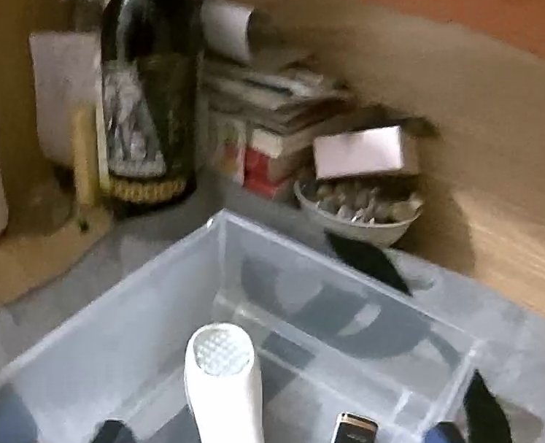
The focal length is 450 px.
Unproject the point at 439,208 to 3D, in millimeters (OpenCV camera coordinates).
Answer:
(154, -17, 400)

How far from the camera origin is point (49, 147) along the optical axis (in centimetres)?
44.4

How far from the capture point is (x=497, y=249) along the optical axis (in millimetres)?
376

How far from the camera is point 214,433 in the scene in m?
0.189

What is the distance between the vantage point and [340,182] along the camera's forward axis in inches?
14.53

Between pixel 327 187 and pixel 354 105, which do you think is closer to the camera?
pixel 327 187

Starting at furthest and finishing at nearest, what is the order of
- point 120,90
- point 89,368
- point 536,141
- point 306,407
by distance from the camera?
1. point 536,141
2. point 120,90
3. point 306,407
4. point 89,368

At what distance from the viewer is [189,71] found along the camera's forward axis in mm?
311

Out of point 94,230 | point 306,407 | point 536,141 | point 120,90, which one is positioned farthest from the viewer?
point 94,230

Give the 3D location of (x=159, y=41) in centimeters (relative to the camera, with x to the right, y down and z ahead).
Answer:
(-7.6, -12.6, 28.6)

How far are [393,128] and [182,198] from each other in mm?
172

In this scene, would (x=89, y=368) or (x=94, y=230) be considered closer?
(x=89, y=368)

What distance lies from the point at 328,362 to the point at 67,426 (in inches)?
6.07

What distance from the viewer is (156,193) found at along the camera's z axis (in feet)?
1.114

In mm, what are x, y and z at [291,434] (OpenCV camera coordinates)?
(10, 114, 222)

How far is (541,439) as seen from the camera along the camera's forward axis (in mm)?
224

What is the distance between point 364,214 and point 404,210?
0.121 feet

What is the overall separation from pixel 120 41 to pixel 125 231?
145mm

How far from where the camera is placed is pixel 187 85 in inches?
12.45

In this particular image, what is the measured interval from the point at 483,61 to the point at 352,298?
24.1cm

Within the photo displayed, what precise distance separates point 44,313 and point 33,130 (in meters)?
0.239

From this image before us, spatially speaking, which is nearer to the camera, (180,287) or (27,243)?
(180,287)

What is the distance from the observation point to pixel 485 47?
0.323 metres
